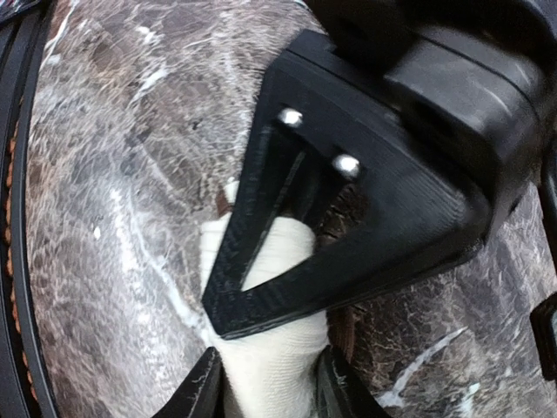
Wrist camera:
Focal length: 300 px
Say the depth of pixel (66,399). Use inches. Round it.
3 inches
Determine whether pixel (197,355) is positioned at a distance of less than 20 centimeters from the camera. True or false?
true
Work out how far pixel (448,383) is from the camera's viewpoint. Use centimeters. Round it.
10 centimeters
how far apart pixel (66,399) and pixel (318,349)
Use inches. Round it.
4 inches
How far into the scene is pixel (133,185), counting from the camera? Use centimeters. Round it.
12 centimeters
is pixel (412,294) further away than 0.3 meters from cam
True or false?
false
